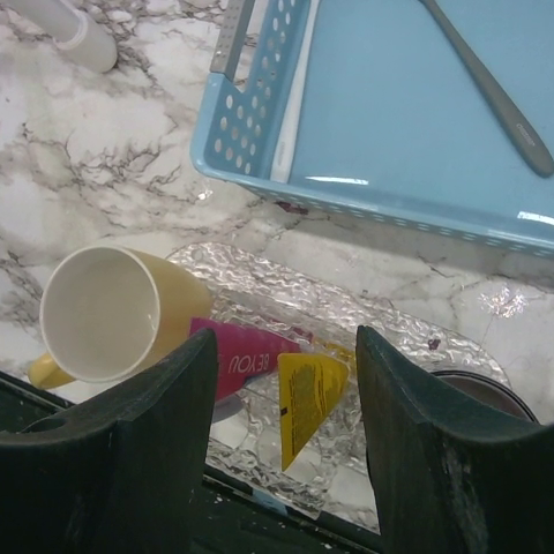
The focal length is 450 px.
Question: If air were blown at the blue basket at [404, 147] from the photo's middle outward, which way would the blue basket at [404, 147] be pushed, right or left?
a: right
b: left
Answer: a

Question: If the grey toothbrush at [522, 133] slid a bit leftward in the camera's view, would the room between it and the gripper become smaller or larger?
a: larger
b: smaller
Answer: b

